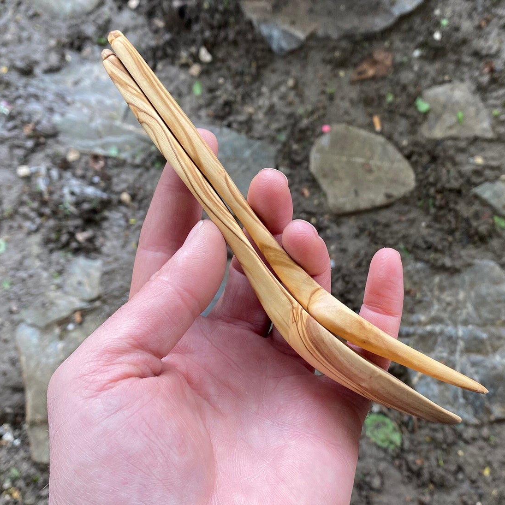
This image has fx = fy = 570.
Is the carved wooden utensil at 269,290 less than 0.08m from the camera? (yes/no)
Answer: No
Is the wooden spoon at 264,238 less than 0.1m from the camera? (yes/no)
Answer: No
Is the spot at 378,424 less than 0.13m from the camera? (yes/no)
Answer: No
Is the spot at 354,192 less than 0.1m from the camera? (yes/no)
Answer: No
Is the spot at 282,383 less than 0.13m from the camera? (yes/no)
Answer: No
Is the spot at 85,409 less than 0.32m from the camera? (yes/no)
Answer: Yes
